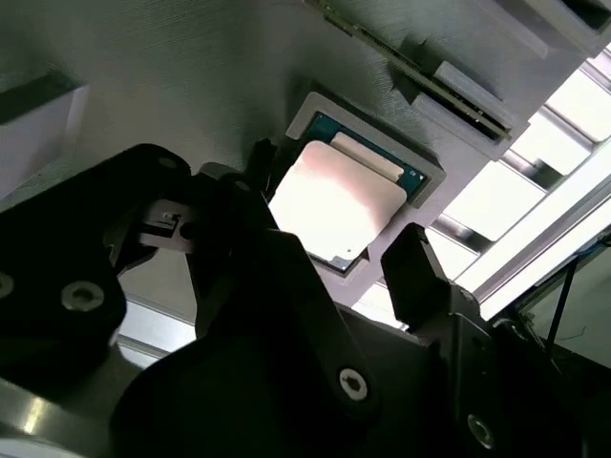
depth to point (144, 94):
13.3 cm
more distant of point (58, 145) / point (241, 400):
point (58, 145)
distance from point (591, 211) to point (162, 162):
17.4 cm
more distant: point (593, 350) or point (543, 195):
point (593, 350)
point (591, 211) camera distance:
16.3 cm
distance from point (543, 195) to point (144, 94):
16.4 cm
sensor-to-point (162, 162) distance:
10.6 cm
